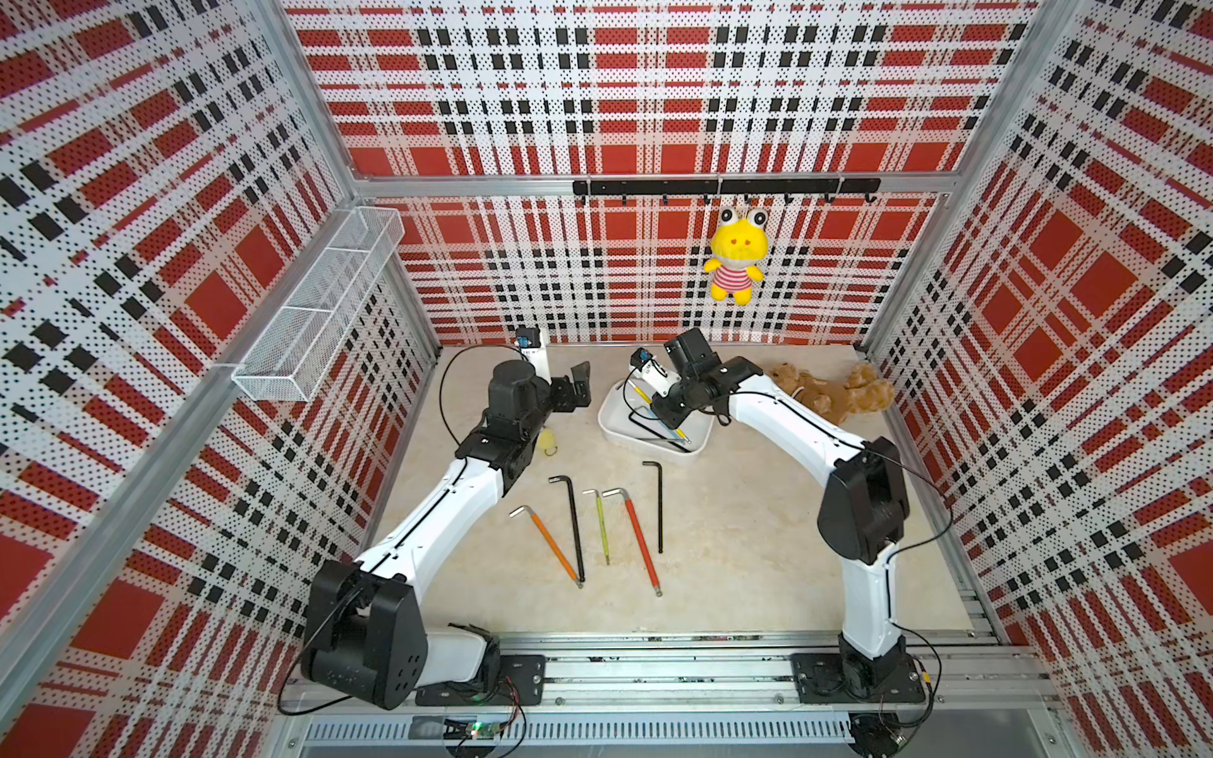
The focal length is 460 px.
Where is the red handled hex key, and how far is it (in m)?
(639, 532), 0.910 m
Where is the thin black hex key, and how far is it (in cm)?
(659, 540), 90.4 cm
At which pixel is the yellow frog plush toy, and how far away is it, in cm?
(740, 240), 93.1 cm
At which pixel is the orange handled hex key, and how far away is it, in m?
(544, 532), 0.917 m
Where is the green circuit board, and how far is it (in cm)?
(482, 729), 70.3 cm
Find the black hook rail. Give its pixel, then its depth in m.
(826, 187), 0.901 m
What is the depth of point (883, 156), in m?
0.892
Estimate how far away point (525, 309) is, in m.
1.213
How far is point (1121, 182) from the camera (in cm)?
63.5
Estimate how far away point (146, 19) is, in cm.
54.5
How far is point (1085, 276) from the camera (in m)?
0.687
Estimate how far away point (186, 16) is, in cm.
59.6
